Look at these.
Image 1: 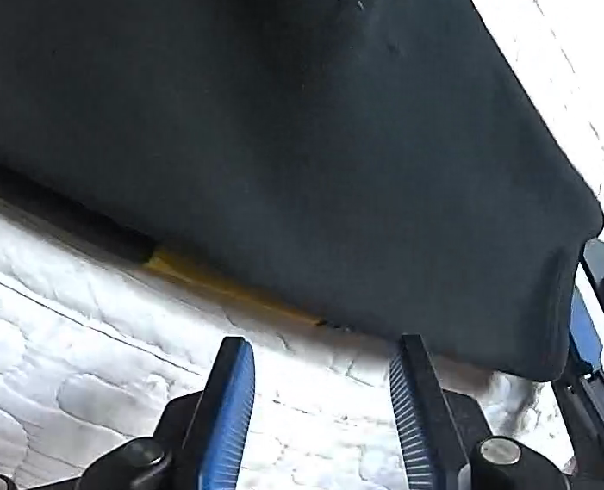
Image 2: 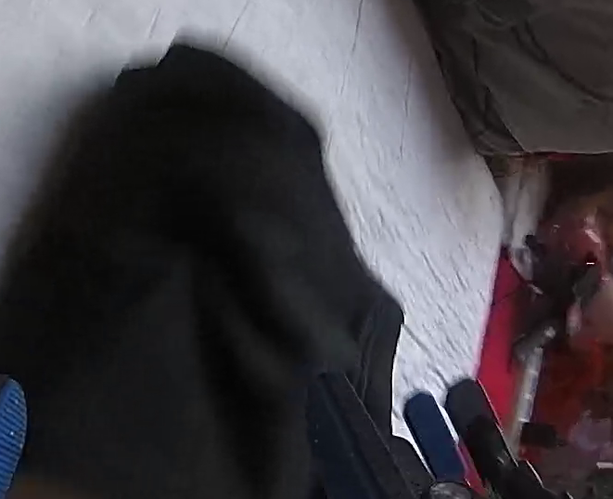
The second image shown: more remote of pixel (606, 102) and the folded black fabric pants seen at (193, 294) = pixel (606, 102)
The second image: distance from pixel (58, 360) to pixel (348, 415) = 94 millimetres
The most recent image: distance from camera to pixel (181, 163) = 174 millimetres
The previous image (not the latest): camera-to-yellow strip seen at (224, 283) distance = 145 millimetres
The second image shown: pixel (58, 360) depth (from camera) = 152 millimetres
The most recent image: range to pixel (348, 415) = 103 millimetres
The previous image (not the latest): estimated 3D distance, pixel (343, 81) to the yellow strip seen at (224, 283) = 64 millimetres
